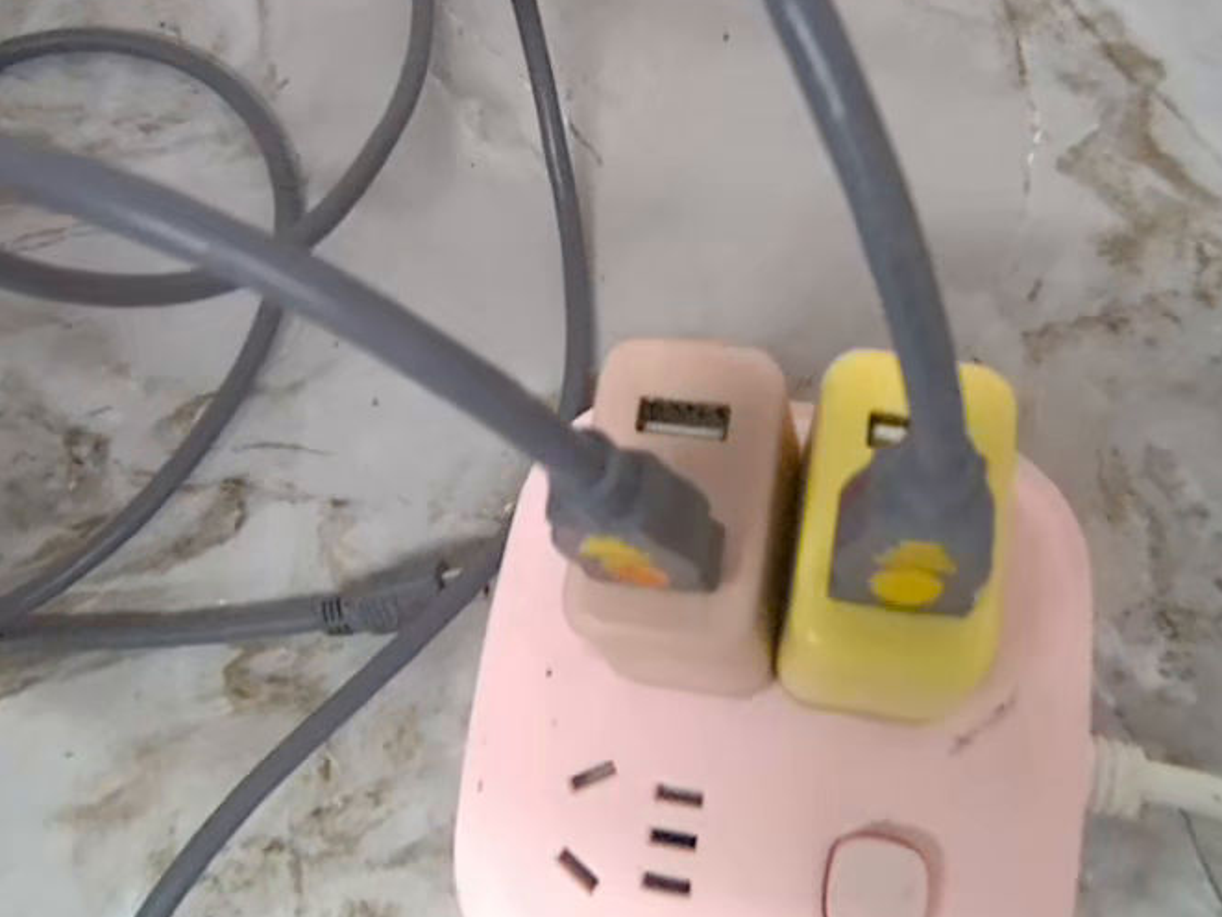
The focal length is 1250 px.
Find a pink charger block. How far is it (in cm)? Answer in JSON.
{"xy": [768, 884], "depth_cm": 19.2}
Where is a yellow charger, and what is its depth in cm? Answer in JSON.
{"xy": [892, 660], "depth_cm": 15.6}
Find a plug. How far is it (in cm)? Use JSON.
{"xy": [694, 398], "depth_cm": 16.7}
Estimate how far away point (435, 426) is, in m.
0.25
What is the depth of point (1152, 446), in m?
0.23
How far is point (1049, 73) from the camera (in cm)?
25.6
